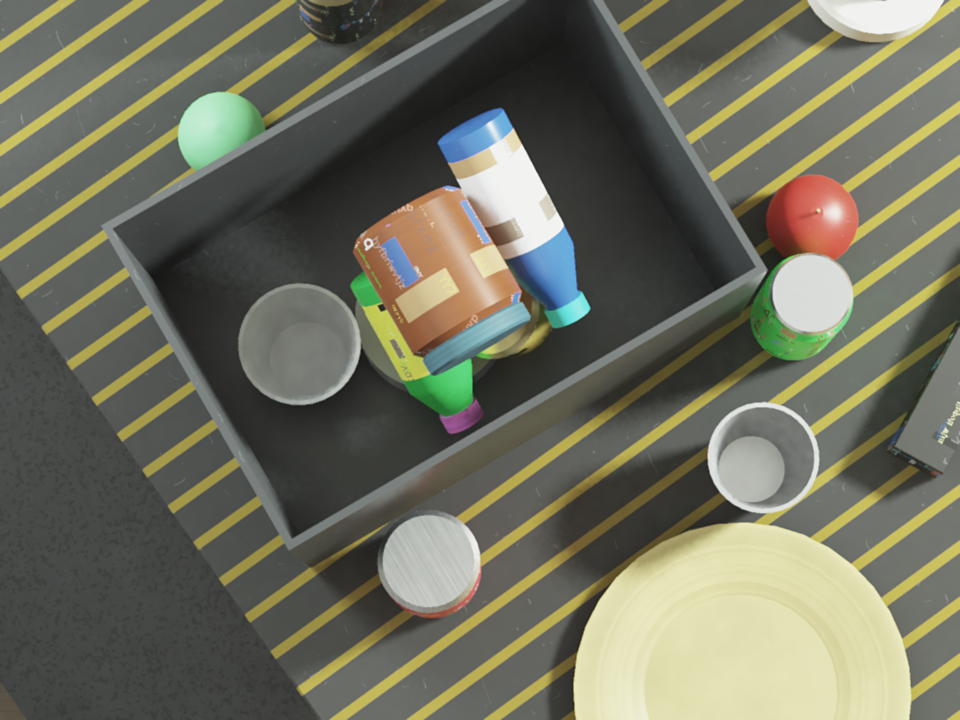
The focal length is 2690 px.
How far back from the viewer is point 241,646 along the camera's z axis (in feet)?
8.768

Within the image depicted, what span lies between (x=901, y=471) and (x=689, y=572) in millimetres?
181

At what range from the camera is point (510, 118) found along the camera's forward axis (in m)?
2.086

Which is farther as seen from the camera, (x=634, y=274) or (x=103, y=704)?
(x=103, y=704)

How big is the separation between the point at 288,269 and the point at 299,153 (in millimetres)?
143

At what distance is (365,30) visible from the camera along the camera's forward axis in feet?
6.822

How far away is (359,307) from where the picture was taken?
2.018 m

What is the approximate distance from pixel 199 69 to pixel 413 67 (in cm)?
25.9

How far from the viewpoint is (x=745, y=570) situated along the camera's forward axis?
6.667ft

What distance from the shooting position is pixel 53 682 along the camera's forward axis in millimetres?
2669

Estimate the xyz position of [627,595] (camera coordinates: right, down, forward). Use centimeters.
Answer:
(11.1, 17.7, 202.6)

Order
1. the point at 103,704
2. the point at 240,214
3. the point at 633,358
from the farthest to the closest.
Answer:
the point at 103,704 → the point at 240,214 → the point at 633,358

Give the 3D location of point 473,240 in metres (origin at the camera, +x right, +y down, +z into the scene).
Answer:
(-0.004, -0.082, 1.851)

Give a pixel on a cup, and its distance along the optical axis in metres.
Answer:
[763,457], 2.049 metres

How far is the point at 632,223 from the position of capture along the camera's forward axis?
2.074 m

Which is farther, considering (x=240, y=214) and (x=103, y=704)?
(x=103, y=704)

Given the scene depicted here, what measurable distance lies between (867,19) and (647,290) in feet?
0.877

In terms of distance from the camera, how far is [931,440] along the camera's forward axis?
6.607 ft
